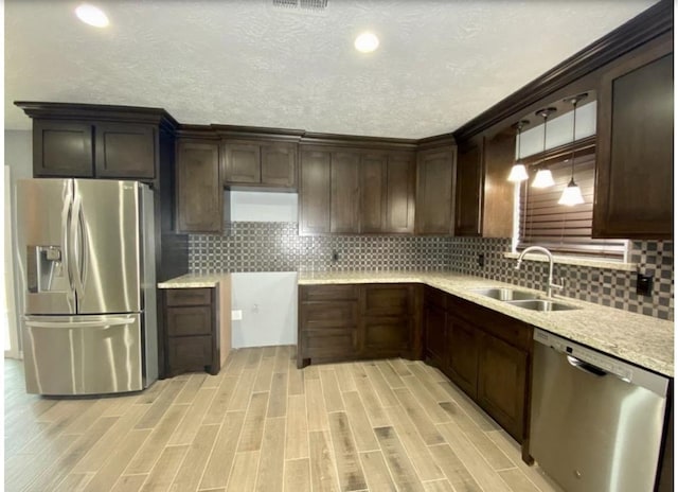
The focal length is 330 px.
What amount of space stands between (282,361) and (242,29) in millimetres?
2799

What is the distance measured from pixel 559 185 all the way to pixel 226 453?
3.11 m

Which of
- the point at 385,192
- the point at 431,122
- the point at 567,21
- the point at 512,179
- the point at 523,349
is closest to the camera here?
the point at 567,21

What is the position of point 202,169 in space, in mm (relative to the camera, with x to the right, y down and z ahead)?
(-1307, -737, 3143)

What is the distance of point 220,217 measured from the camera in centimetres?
318

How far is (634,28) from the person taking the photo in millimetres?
1649

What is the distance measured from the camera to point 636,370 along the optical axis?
144cm

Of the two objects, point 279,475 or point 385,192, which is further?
point 385,192

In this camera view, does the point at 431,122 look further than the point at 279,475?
Yes

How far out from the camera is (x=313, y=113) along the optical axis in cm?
277

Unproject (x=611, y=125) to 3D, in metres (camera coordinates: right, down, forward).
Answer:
(1.46, -0.64, 1.75)

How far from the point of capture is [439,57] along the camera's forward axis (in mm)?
1958

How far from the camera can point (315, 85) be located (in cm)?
228

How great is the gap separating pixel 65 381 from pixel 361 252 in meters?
2.89

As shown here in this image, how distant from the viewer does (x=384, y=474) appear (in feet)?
6.15

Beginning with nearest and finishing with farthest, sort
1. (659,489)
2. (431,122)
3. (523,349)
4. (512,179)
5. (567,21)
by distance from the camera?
1. (659,489)
2. (567,21)
3. (523,349)
4. (512,179)
5. (431,122)

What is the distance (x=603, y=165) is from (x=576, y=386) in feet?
3.90

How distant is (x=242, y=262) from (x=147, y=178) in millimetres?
1257

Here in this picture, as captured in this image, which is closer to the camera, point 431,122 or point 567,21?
point 567,21

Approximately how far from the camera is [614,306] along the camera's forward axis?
2100 millimetres

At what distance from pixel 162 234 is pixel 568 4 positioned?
3.15 metres

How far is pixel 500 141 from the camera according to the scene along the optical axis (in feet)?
9.59

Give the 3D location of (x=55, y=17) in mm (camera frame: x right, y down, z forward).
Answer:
(-1469, -1183, 1696)
